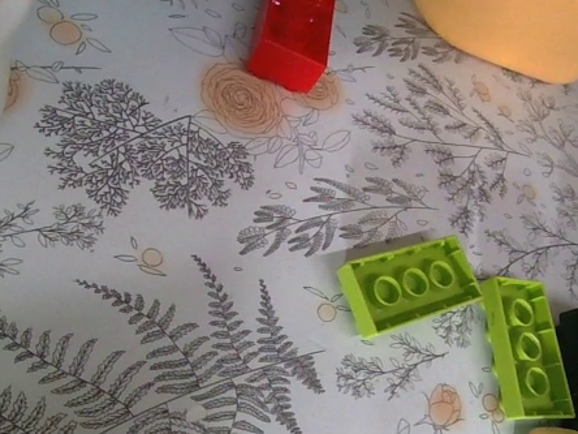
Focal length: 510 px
How wide should I open the fingers to get around the lime green plastic brick at pixel column 397, row 287? Measure in cm. Round it.
My estimate is 3 centimeters.
What's the distance between the lime green plastic brick at pixel column 397, row 287 and the red lego at pixel column 293, row 31? Measure in cm. Round it.
approx 12 centimeters
